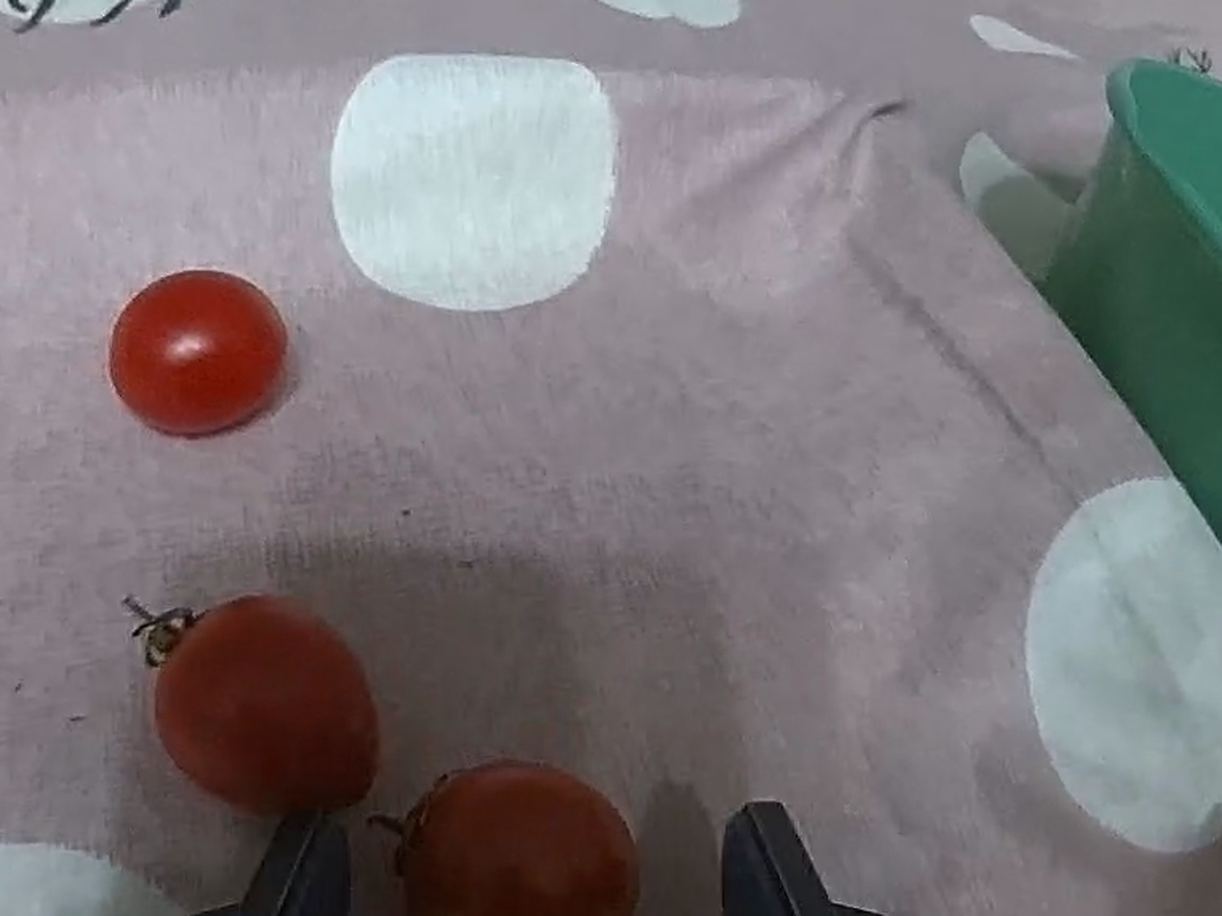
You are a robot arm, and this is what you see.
**How wide do my fingers need to spread to hold the red fruit located at x=266, y=716? No need to be exact.**
roughly 3 centimetres

**Estimate the distance between the camera and the red fruit located at x=266, y=716. No need to be exact.**
roughly 12 centimetres

**Let me check the distance from the red fruit located at x=266, y=716 to the small red tomato located at x=204, y=340. No need to be exact.**
roughly 7 centimetres

